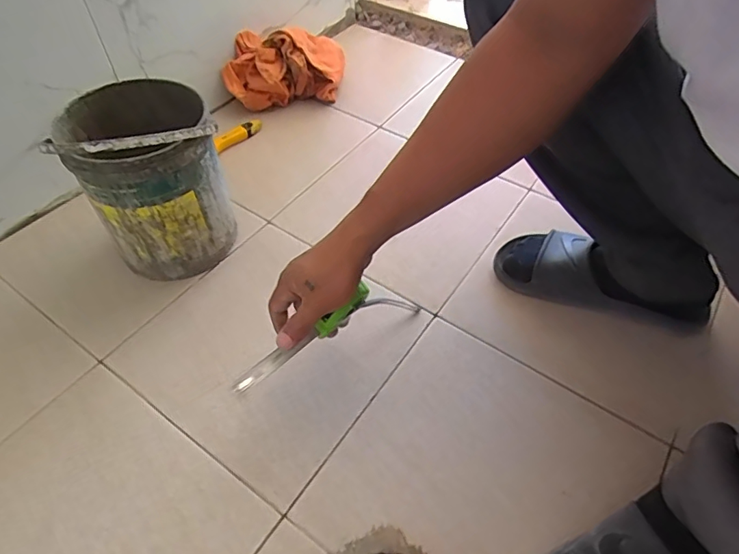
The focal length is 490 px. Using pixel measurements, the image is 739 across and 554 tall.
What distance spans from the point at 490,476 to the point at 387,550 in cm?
13.1

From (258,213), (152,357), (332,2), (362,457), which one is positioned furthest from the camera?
(332,2)

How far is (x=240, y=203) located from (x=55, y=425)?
1.325 ft

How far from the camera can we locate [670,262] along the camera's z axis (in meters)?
0.538

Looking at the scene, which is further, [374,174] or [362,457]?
[374,174]

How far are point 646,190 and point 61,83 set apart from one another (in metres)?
0.774

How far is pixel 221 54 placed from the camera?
0.911 m

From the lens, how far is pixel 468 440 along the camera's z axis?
1.771ft

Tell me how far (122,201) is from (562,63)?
0.480m

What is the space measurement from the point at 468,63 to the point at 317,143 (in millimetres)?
523

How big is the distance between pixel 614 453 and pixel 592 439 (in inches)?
0.98

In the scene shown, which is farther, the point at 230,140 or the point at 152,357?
the point at 230,140

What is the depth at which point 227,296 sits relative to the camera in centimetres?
66.5

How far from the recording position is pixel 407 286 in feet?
2.233

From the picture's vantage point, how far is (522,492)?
0.504 meters

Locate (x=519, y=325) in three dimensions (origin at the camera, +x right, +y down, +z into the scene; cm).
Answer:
(19.3, 6.3, 62.7)

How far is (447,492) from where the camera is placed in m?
0.505

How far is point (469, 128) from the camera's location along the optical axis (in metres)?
0.432

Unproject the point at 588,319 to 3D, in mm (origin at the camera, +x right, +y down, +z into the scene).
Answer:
(296, 58, 658)

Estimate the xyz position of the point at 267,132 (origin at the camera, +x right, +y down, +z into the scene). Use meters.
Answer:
(-0.188, -0.268, 0.902)

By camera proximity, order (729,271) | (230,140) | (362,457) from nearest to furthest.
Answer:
(729,271), (362,457), (230,140)

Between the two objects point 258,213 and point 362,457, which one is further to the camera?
point 258,213

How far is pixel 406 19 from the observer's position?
3.735ft
